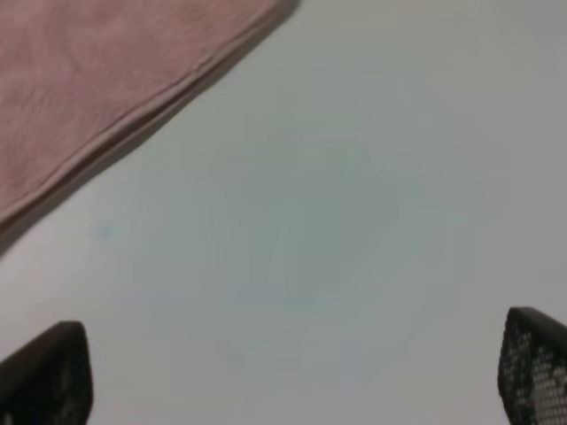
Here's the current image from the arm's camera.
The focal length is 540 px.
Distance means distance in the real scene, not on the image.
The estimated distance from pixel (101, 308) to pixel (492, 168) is 265 millimetres.
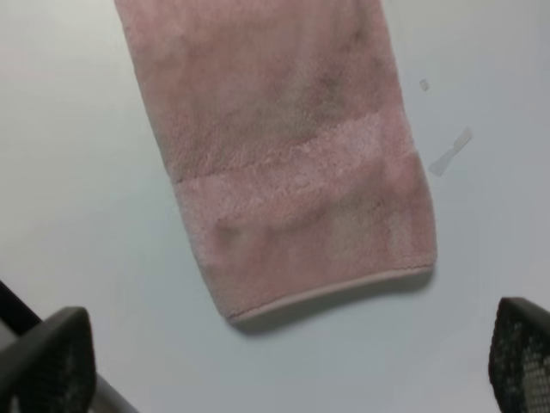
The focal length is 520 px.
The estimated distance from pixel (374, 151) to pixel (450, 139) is 65 millimetres.
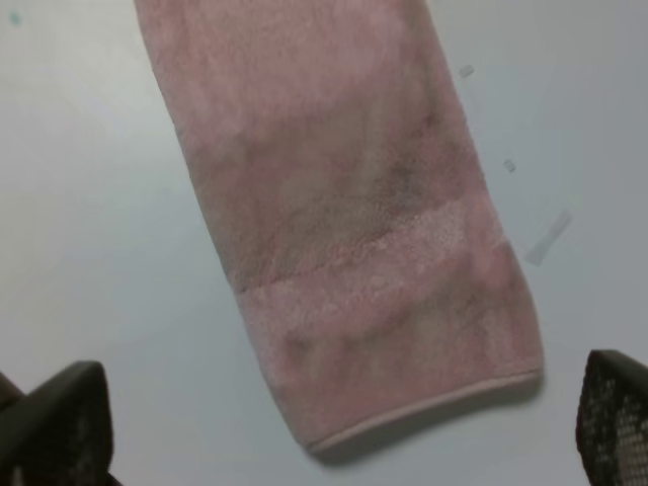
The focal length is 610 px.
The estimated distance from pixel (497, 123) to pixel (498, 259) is 94 millimetres.
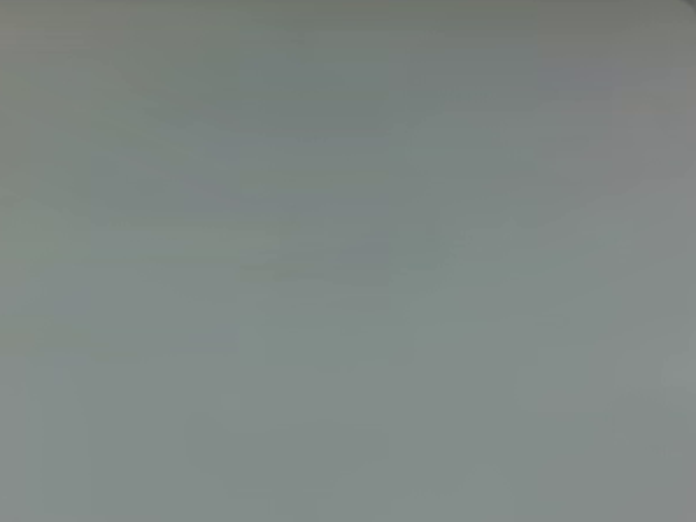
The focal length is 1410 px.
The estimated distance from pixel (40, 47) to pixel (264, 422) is 259 millimetres.
